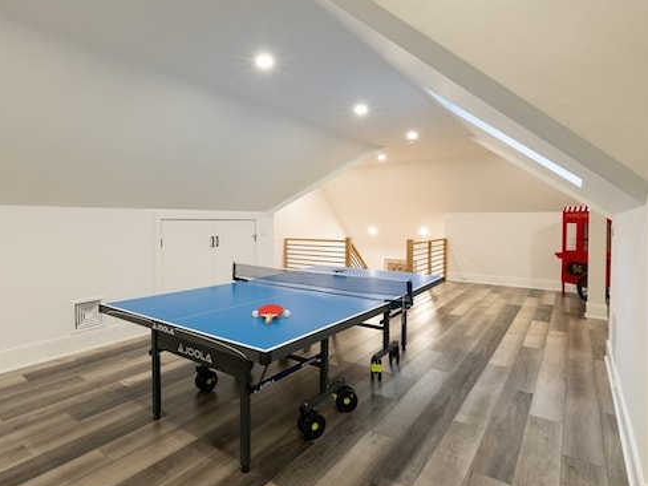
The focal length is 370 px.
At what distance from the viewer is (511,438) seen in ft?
7.96

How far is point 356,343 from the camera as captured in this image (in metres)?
4.15

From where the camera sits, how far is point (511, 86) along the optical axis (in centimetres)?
127

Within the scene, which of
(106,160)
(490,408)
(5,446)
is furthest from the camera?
(106,160)

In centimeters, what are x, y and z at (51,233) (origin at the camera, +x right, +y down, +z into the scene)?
(-268, -10, 339)

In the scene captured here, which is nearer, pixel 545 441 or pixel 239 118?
pixel 545 441

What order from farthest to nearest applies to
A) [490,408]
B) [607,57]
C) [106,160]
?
1. [106,160]
2. [490,408]
3. [607,57]

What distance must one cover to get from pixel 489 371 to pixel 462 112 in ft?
7.74

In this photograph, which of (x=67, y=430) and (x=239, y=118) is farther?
(x=239, y=118)

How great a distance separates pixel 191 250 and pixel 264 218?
62.9 inches

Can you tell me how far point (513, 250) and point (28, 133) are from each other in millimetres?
7921

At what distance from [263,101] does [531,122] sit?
2.79 meters

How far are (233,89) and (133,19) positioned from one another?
1257 millimetres

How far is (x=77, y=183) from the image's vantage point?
10.9ft

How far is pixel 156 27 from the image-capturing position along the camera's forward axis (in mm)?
2158

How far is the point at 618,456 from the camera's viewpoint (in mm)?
2300

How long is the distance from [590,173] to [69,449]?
3344mm

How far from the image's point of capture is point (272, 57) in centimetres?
267

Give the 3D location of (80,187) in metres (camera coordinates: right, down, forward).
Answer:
(-2.39, -0.54, 3.38)

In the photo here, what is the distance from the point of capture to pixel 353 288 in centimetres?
320

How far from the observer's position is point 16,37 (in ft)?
6.72

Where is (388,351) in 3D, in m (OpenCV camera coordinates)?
(0.55, 0.95, 3.33)

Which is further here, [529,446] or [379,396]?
[379,396]
